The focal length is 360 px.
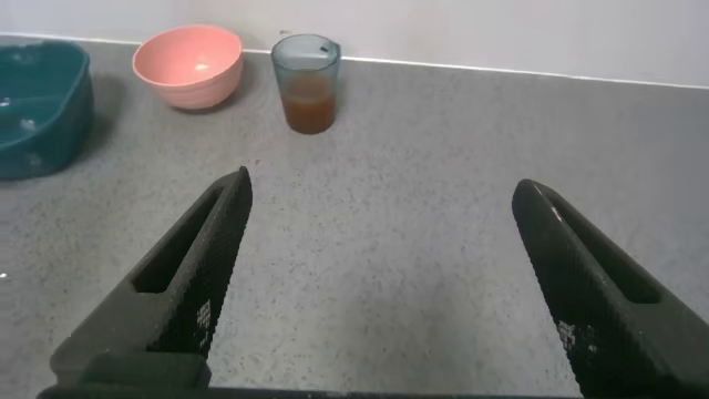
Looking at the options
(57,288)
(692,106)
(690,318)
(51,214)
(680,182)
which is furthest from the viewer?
(692,106)

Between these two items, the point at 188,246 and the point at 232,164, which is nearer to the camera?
the point at 188,246

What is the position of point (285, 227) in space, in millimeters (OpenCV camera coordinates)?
(-78, 28, 421)

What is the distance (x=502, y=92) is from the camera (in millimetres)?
579

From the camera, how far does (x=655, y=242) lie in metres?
0.421

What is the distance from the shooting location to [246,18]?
581mm

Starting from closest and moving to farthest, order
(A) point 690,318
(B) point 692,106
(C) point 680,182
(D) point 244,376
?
1. (A) point 690,318
2. (D) point 244,376
3. (C) point 680,182
4. (B) point 692,106

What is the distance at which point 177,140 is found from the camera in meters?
0.501

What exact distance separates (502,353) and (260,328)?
235 millimetres

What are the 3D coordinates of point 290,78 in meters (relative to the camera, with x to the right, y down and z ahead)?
(-0.074, -0.151, 0.434)

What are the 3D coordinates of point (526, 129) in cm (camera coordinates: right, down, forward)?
(25.9, -11.0, 53.0)

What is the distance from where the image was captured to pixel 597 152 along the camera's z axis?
1.660 ft

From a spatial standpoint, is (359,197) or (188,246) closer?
(188,246)

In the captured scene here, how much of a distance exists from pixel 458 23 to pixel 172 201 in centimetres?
49.2

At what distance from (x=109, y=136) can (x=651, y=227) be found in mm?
721

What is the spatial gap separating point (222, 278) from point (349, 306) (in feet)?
0.942

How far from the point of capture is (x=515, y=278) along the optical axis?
390 millimetres

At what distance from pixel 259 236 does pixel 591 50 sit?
1.937 feet

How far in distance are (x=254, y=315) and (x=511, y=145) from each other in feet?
1.333

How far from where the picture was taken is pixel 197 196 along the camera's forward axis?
44.5 centimetres

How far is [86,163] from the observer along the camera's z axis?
0.472m

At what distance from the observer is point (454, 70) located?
2.003 feet

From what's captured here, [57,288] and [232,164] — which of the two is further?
[232,164]
